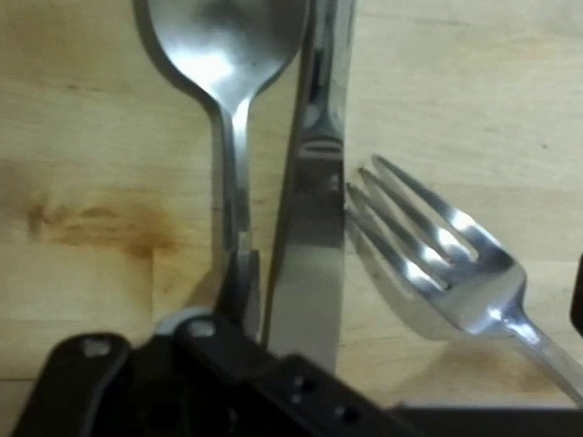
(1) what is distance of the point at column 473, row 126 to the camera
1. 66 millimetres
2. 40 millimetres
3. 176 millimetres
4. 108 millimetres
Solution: 3. 176 millimetres
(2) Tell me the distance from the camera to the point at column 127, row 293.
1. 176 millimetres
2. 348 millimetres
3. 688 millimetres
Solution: 1. 176 millimetres
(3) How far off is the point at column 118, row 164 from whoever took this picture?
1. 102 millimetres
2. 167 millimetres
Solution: 2. 167 millimetres
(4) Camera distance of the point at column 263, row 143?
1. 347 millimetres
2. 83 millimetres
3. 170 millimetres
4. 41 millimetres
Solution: 3. 170 millimetres
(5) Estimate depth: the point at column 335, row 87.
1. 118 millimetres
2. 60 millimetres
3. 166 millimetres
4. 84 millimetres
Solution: 3. 166 millimetres
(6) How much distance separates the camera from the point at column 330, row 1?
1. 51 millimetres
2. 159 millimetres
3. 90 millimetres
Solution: 2. 159 millimetres
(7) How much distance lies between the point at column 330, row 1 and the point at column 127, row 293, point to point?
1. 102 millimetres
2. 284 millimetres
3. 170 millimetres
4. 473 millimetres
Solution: 1. 102 millimetres
